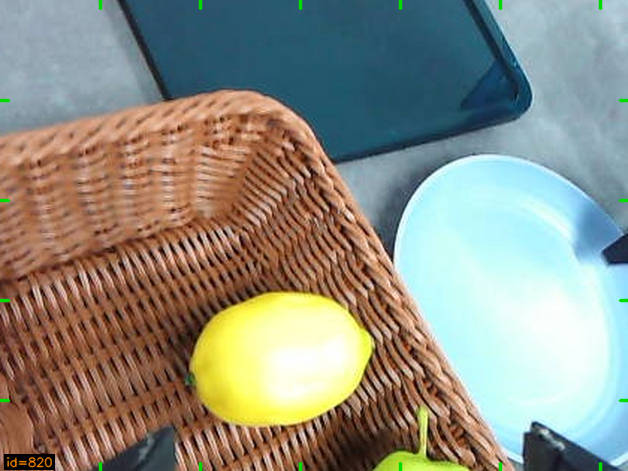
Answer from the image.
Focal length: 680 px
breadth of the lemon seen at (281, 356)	8 cm
